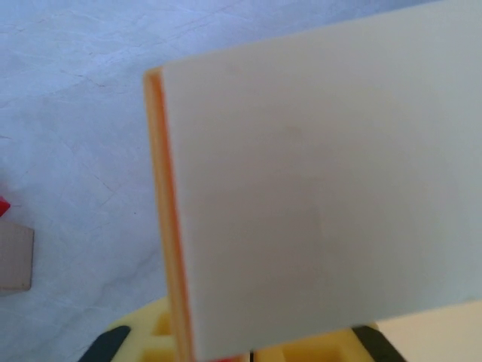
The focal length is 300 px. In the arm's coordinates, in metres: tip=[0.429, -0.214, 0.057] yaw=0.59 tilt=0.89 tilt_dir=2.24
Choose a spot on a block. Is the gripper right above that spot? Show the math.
Block: pixel (16, 237)
Spot straight below the gripper: (246, 299)
Offset right in the picture ≈ -0.106 m
Offset up in the picture ≈ 0.027 m
Picture right, in the arm's axes = (cos(yaw), sin(yaw)) = (cos(0.59), sin(0.59)) = (0.831, 0.556)
Picture up, in the arm's axes = (-sin(yaw), cos(yaw)) = (-0.556, 0.831)
Move = offset right × picture right + offset up × picture up = -0.106 × (0.831, 0.556) + 0.027 × (-0.556, 0.831) = (-0.103, -0.036) m
New position = tip + move = (0.429, -0.214) + (-0.103, -0.036) = (0.326, -0.250) m
Length of the move = √((-0.103)² + (-0.036)²) = 0.109 m
Lined up (within 0.02 m)? 0.109 ≥ 0.02, so no
